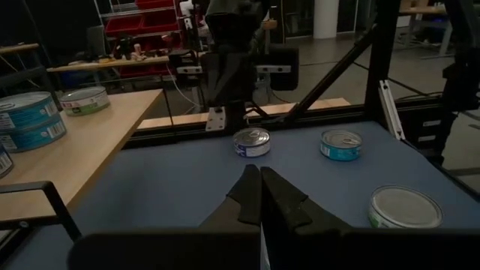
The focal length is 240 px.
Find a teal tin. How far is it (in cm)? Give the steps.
Location: (20, 141)
Edges: (30, 127), (37, 148)
Apparent size = √((37 - 30)² + (148 - 127)²) = 22 px
True size ≈ 3.1 cm
Distance = focal length × true size / apparent size = 240 × 3.1 / 22 = 33.8 cm
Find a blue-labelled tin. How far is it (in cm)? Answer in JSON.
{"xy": [340, 147], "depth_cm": 48.7}
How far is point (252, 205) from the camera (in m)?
0.070
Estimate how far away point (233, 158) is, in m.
0.548
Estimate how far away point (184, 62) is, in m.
0.362
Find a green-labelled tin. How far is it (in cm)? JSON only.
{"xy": [84, 101], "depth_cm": 46.1}
